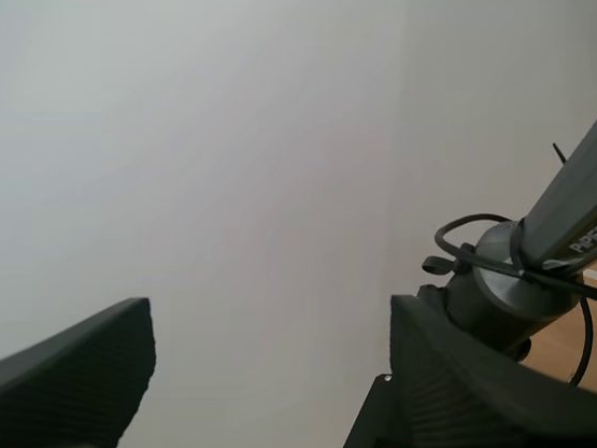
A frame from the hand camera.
<question>For this image, determine the depth of pixel (175, 68).</question>
<answer>421 mm</answer>
<question>Kindly provide the distance between pixel (303, 45) and pixel (175, 68).</question>
<answer>140 mm</answer>
<question>Which is nearer to the camera, would you say: pixel (353, 322) or pixel (52, 199)?</question>
<answer>pixel (52, 199)</answer>
